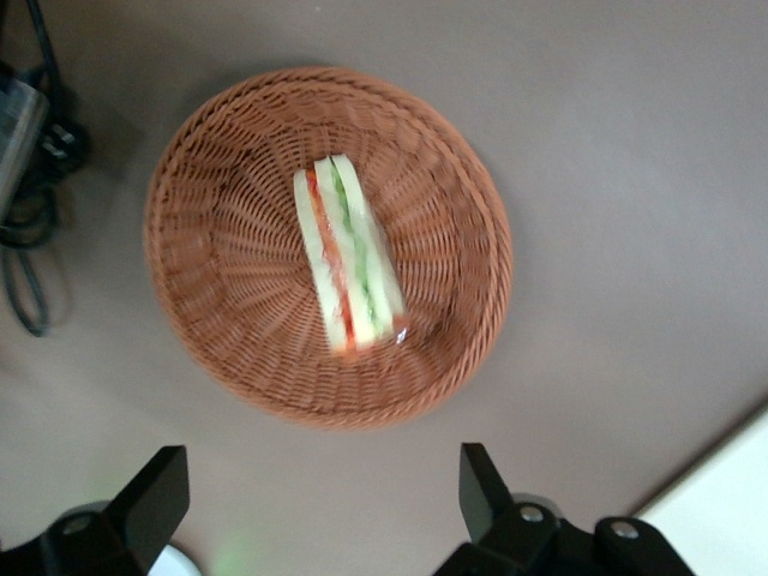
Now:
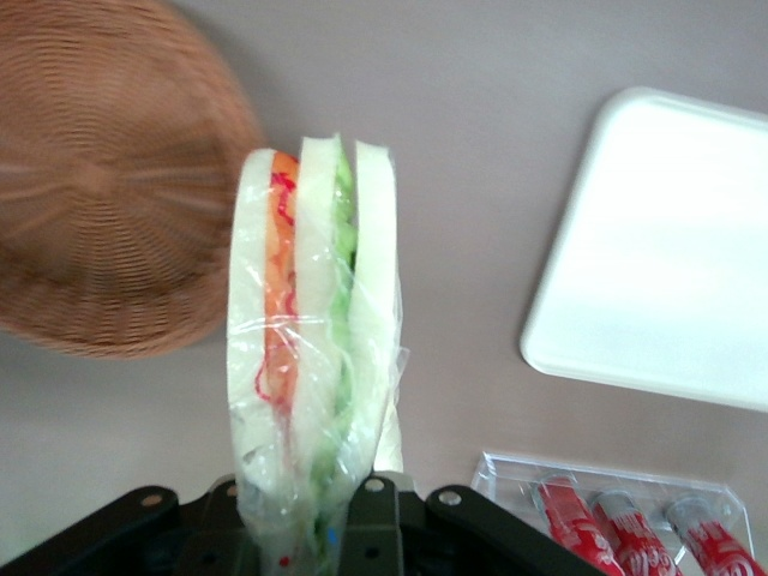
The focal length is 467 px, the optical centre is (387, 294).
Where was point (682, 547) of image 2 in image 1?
out of view
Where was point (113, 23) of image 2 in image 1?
[427, 155]
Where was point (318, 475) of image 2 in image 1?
moved
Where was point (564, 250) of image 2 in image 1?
[711, 470]
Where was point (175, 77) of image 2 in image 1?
[451, 210]
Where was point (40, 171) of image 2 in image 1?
[286, 233]
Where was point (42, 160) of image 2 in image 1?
[293, 226]
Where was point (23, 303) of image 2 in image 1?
[218, 338]
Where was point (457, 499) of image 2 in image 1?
on the gripper
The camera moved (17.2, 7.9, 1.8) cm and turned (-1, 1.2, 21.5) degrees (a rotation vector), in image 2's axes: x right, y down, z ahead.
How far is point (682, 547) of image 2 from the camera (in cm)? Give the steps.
In image 1: out of view, so can't triangulate
Estimated depth ≈ 54.7 cm
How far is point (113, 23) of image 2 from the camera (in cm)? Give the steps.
In image 1: (427, 155)
Lens distortion: small
With the camera's turn undone = (427, 155) rotated by (1, -1.2, -21.5) degrees = (362, 143)
Parallax in x = 362 − 113 = 249 px
Pixels from centre = 362 − 387 = -25 px
Depth = (focal length × move right − pixels from centre × move ahead) / parallax = (467 × 17.2 − (-25) × 1.8) / 249 = (8032.4 − (-45)) / 249 = 8077.4 / 249 = 32.4 cm
